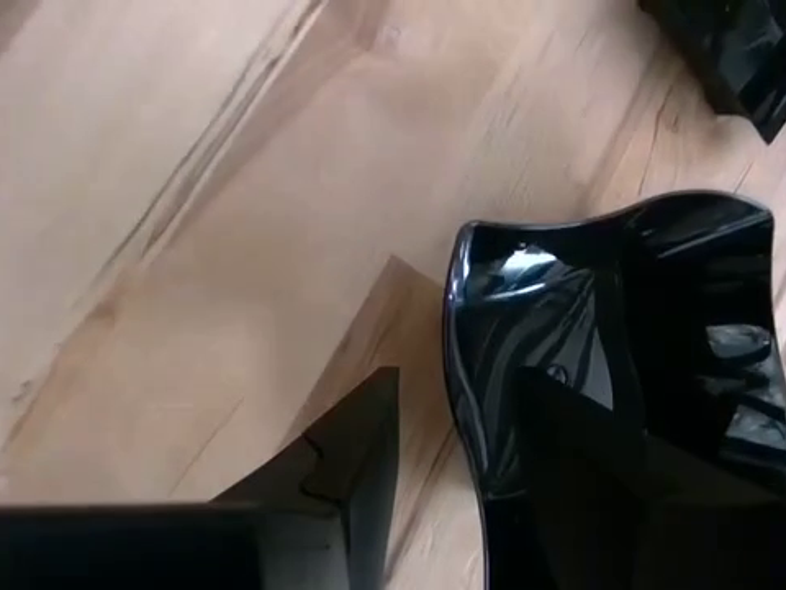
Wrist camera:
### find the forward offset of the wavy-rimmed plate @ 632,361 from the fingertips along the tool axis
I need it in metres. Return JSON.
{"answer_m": 0.020}

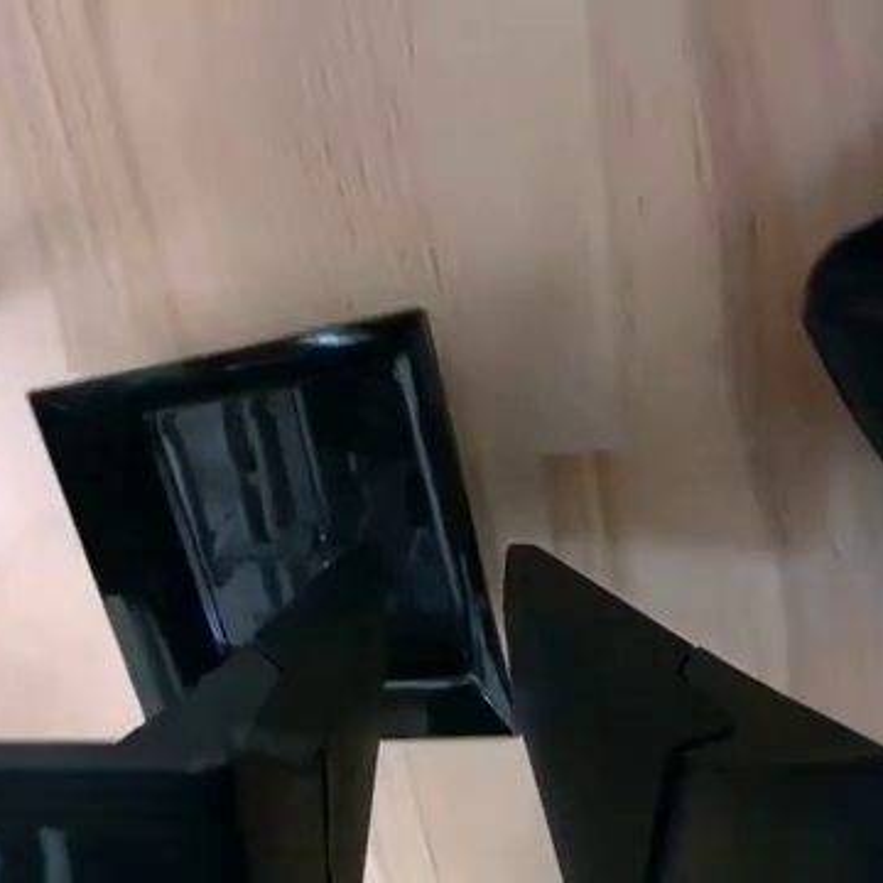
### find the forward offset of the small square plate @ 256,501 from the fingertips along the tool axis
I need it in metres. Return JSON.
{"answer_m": 0.021}

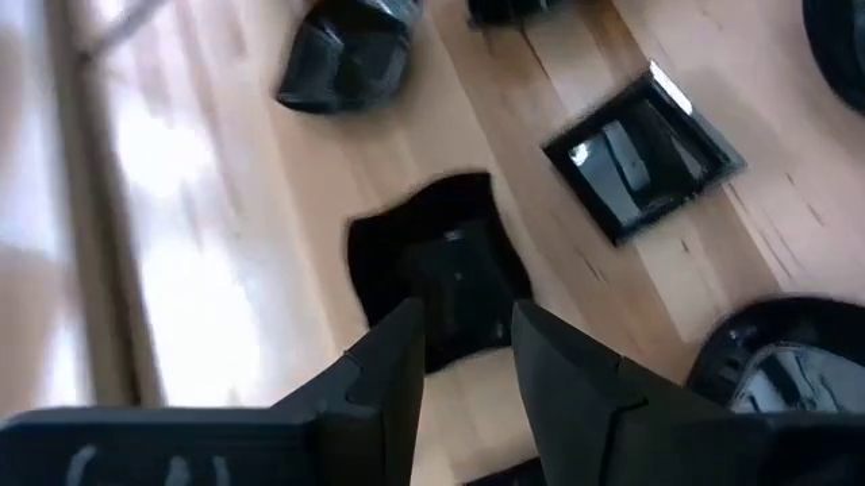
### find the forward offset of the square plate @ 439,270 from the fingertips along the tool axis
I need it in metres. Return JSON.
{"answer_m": 0.123}

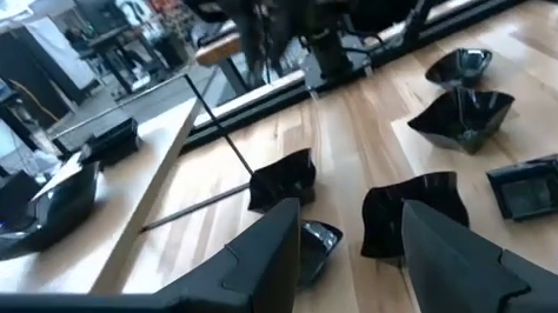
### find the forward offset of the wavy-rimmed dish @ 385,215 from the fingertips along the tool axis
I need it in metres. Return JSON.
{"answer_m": 0.229}

